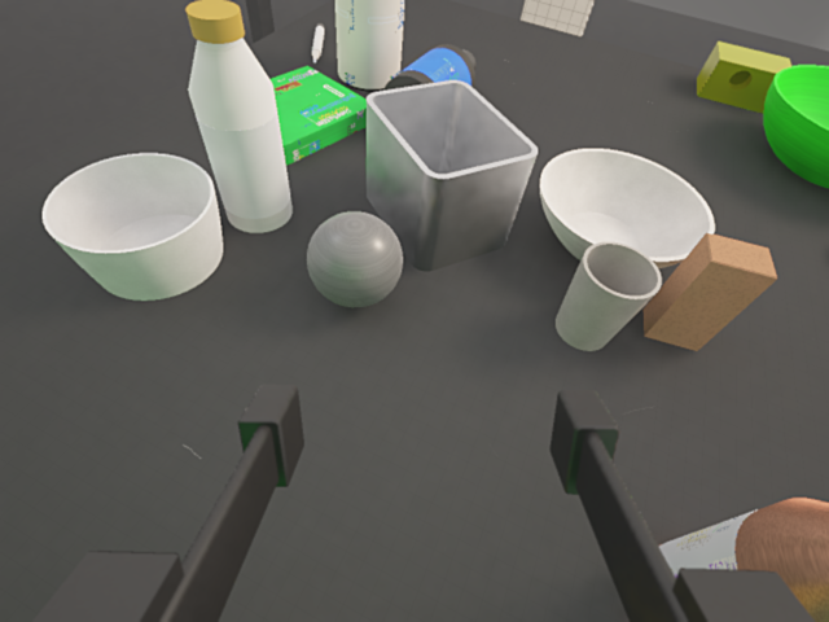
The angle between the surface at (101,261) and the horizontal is 85 deg.
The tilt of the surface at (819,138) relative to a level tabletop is 78 deg.
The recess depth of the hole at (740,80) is 2 centimetres.
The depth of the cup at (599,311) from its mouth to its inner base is 6 centimetres.
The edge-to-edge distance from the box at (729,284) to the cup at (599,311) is 2 centimetres.
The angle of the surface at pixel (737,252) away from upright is 90 deg.
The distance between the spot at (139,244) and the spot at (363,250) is 19 centimetres.
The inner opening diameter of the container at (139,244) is 10 centimetres.
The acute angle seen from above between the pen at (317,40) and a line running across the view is 87 deg.
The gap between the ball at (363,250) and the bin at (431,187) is 2 centimetres.
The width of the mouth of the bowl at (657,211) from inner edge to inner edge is 13 centimetres.
